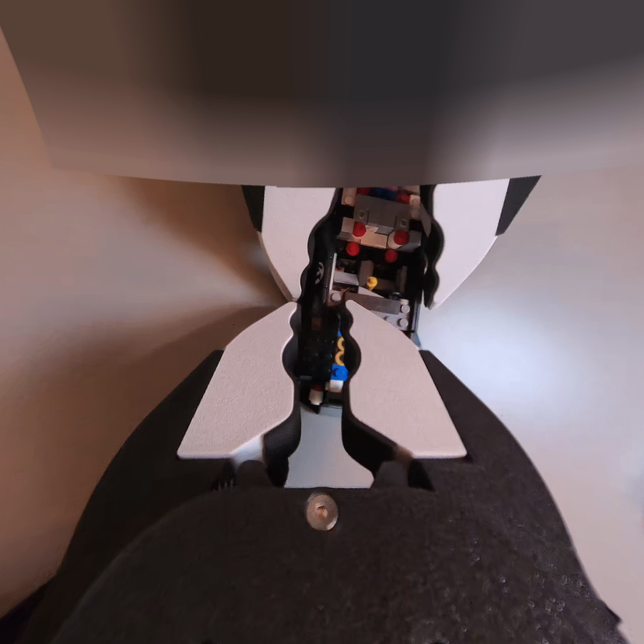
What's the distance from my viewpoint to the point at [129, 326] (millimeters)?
157 millimeters.
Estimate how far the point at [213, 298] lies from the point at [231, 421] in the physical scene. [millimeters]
111 millimeters.
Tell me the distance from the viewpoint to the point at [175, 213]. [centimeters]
16.3 centimeters.
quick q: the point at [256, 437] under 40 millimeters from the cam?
Nope.
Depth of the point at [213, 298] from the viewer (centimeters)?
16.4 centimeters.
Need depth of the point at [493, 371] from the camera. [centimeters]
18.6 centimeters.
